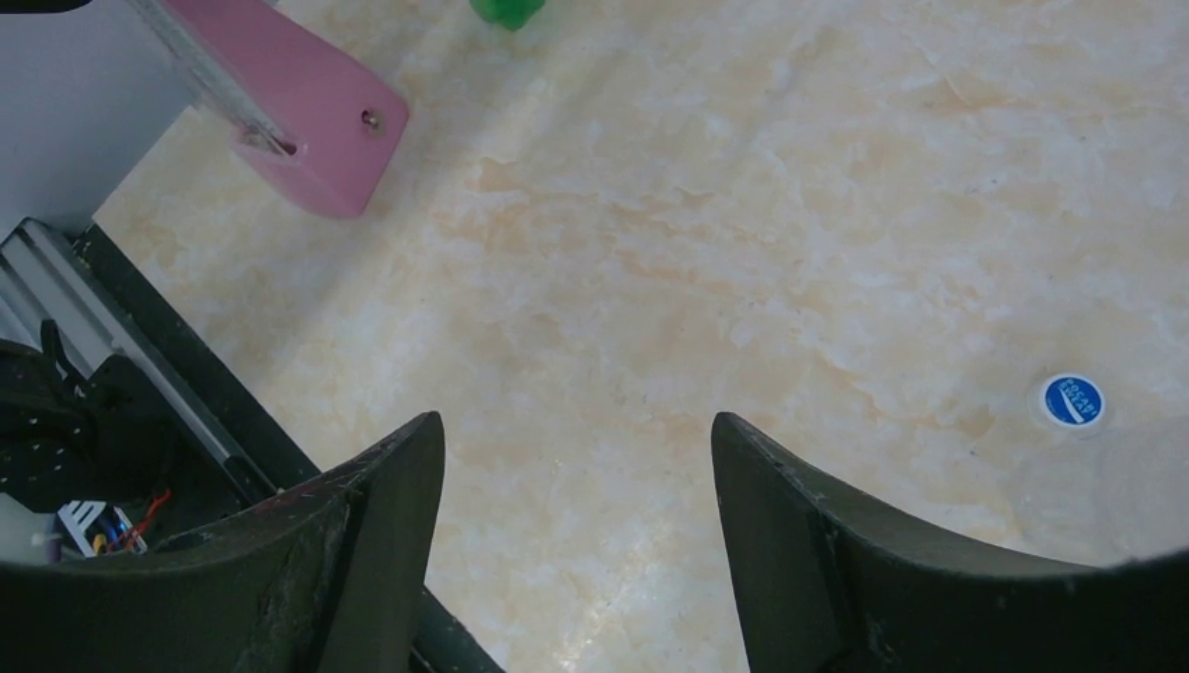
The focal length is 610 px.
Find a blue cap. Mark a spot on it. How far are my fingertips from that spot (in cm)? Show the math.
Where the fingertips would meet: at (578, 424), depth ≈ 14.9 cm
Blue cap: at (1074, 401), depth ≈ 30.6 cm
Forward = object depth − fingertip depth = 30.6 − 14.9 = 15.7 cm
Right of the fingertips ≈ 24.9 cm
Down from the fingertips ≈ 1.1 cm
Straight-line distance = √(forward² + right² + down²) = √(15.7² + 24.9² + 1.1²) = 29.5 cm
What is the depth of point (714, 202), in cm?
40.3
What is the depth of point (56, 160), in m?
0.563
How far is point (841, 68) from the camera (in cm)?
40.7
